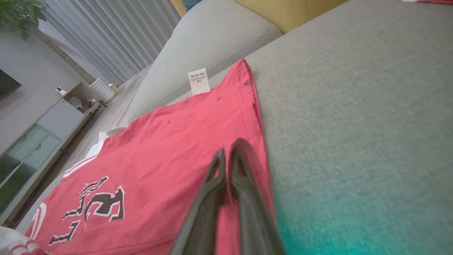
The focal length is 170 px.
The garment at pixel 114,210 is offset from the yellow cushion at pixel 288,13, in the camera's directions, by 0.261 m left, 0.377 m down and 0.243 m back.
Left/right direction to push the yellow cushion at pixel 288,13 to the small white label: left.
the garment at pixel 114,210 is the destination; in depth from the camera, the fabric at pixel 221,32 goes closer
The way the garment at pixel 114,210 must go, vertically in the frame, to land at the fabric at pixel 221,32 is up.
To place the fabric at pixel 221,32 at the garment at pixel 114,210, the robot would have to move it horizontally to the left in the image.
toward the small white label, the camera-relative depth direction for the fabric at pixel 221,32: closer
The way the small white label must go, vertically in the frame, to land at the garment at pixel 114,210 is down.
